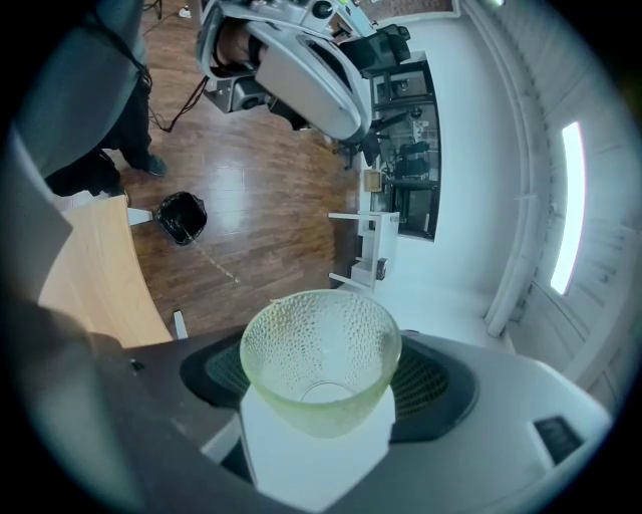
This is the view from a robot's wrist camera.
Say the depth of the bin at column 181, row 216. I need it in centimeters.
around 67.7 centimeters

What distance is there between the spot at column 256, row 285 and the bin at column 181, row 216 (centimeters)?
around 72.7 centimeters

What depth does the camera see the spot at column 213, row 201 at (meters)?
around 0.812 meters

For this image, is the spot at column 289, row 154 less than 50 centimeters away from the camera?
no

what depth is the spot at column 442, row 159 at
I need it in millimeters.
around 1491 millimeters

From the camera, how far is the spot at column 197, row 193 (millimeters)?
around 726 millimeters

